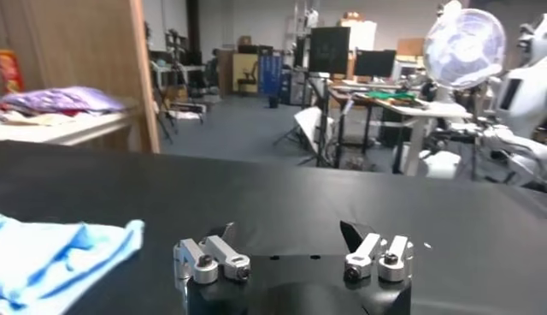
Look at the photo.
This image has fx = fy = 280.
[request] Do you think the spot at pixel (146, 168) or the spot at pixel (485, 74) is closer to the camera? Return JSON.
[reply] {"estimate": "spot at pixel (146, 168)"}
[request] Depth estimate for the spot at pixel (498, 194), please. Give it in meters. Return JSON.
[reply] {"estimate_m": 0.52}
[request] i need the depth for the spot at pixel (461, 212)
Give it in meters. Return JSON.
[reply] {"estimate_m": 0.45}
[request] What's the distance from my viewpoint to the spot at pixel (238, 26)? Give it in meters. Return JSON.
[reply] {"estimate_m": 6.52}
[request] Which is at a greater distance from the camera, the spot at pixel (466, 159) or the spot at pixel (463, 71)? Return JSON.
[reply] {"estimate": "spot at pixel (466, 159)"}
